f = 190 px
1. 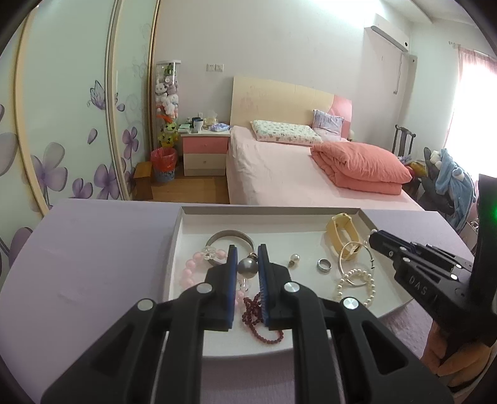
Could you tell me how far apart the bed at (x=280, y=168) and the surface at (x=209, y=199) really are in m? 0.69
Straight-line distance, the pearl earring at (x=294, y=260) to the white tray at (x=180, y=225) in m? 0.17
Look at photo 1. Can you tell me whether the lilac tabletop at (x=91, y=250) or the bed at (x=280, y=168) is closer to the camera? lilac tabletop
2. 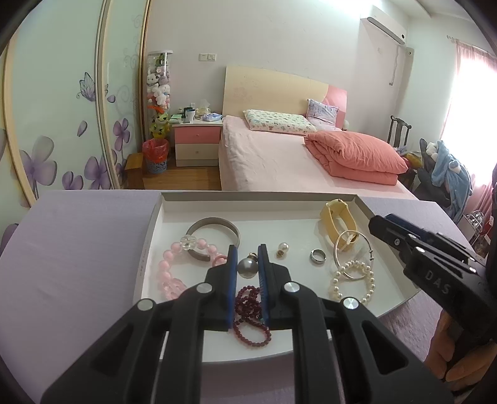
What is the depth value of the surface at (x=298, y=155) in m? 1.31
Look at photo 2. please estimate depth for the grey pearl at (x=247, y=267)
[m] 0.12
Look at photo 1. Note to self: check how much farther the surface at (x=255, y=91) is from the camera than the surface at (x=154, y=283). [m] 1.58
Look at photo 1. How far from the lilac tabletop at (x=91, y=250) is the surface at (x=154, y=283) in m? 0.13
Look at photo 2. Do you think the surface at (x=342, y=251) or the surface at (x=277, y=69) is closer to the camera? surface at (x=342, y=251)
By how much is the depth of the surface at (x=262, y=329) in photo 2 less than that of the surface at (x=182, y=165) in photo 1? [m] 1.79
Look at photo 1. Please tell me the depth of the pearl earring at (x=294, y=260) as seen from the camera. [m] 0.25
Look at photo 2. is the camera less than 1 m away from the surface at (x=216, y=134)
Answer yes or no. No
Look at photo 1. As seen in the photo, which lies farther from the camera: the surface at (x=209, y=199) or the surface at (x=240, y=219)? surface at (x=209, y=199)
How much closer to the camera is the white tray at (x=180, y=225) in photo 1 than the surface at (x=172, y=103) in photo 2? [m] 1.47
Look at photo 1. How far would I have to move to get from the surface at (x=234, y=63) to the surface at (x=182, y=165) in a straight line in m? 1.22
